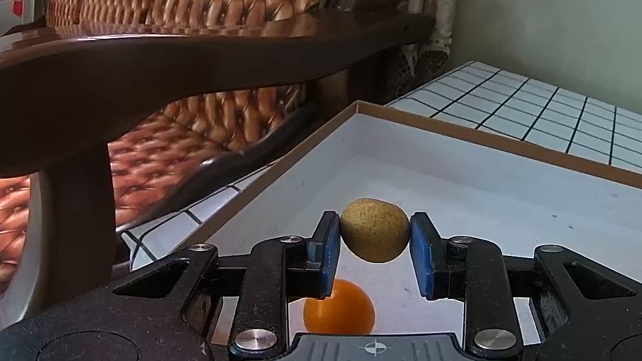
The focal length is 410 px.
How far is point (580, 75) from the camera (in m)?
0.585
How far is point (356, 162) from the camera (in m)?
0.305
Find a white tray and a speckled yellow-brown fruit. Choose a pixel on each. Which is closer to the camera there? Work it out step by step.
White tray: at (504, 191), depth ≈ 28.6 cm
Speckled yellow-brown fruit: at (374, 228), depth ≈ 13.6 cm
Comparison: 13.6 < 28.6
Answer: speckled yellow-brown fruit
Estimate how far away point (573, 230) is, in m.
0.259
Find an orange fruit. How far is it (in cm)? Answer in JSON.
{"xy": [347, 311], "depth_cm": 16.0}
